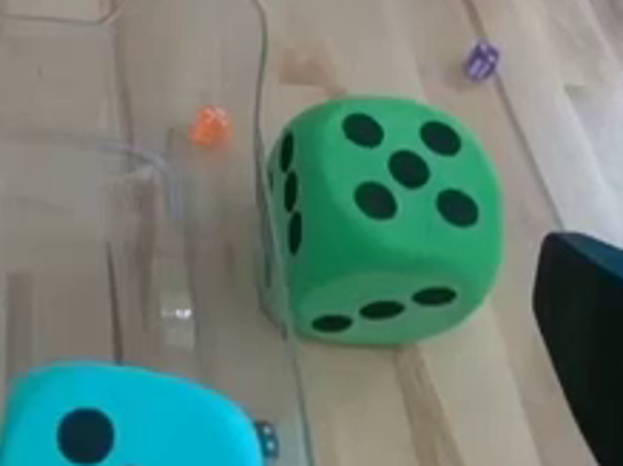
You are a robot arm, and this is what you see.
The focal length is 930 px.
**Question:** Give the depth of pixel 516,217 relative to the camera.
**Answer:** 0.483 metres

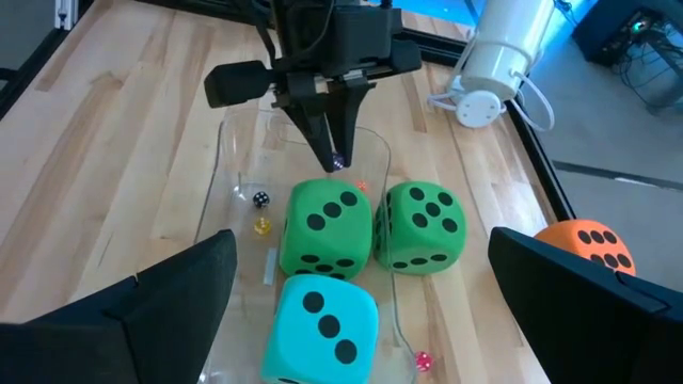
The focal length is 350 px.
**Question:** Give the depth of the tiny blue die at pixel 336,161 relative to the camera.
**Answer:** 0.318 metres

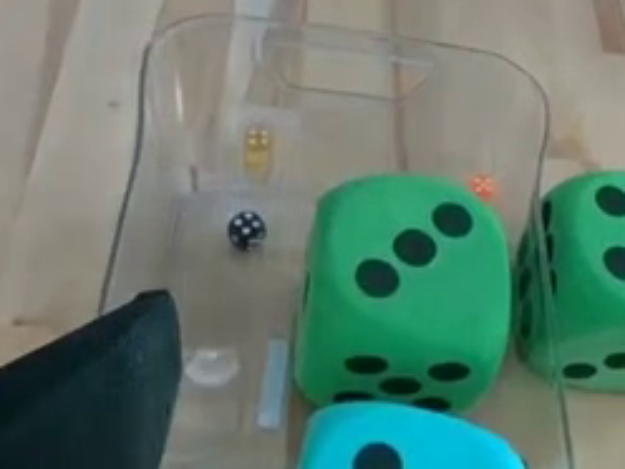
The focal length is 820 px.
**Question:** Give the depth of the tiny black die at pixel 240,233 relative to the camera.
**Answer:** 0.402 metres

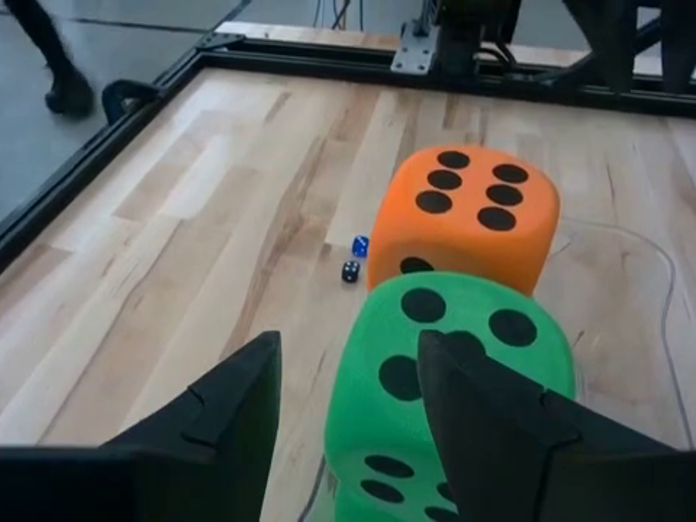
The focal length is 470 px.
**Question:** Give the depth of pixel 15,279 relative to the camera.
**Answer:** 0.393 metres

